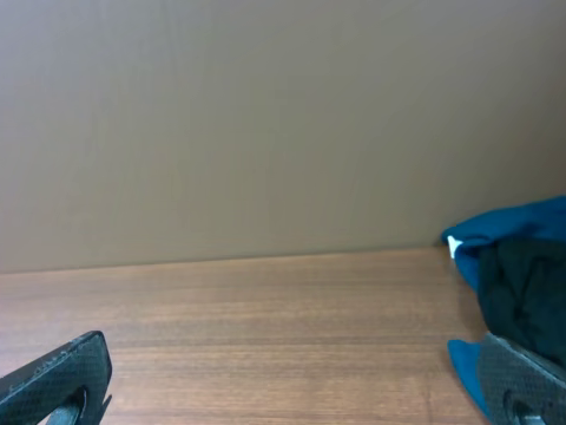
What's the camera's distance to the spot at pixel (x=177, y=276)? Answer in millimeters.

I'd estimate 640mm.

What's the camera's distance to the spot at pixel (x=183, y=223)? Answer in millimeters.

I'd estimate 662mm.

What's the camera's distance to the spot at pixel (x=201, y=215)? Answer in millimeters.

I'd estimate 651mm.

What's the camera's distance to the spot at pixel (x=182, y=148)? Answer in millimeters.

I'd estimate 607mm.

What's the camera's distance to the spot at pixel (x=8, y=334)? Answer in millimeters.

I'd estimate 538mm.

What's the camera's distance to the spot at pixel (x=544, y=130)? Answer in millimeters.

I'd estimate 525mm.

